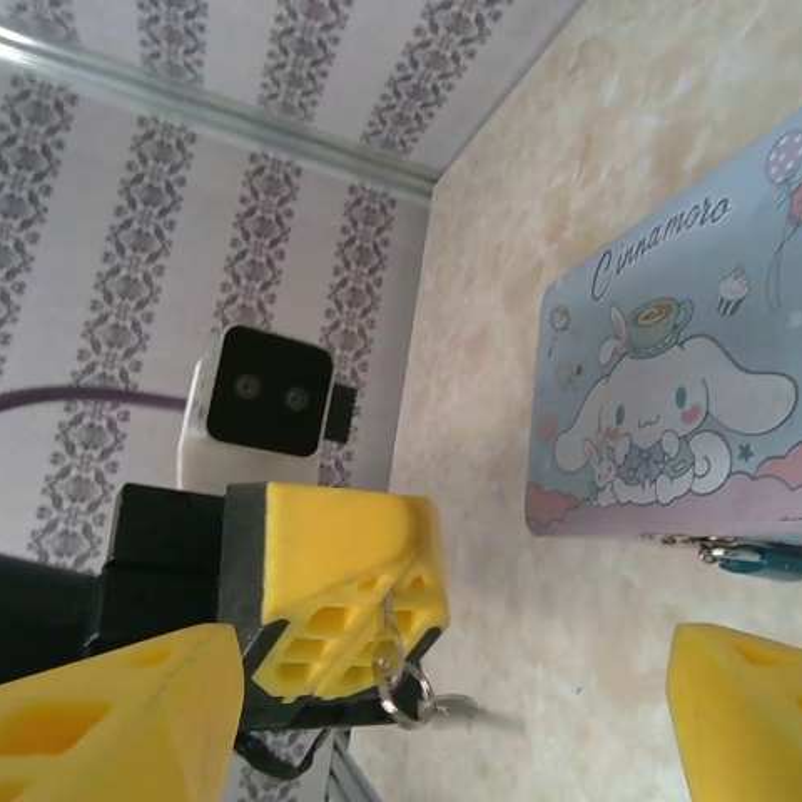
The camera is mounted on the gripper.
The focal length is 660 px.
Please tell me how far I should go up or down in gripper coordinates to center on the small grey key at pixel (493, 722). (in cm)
It's 32.0 centimetres down.
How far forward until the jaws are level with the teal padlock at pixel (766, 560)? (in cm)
About 12.5 centimetres along the axis.
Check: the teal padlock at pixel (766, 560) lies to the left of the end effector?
no
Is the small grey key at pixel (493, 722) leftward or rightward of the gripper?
That's right.
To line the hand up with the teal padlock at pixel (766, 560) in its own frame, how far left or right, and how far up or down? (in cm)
It's 11.7 centimetres right and 8.4 centimetres down.
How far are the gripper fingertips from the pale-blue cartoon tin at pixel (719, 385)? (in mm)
Distance is 154 millimetres.
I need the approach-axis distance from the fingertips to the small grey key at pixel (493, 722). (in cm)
24.4 centimetres.
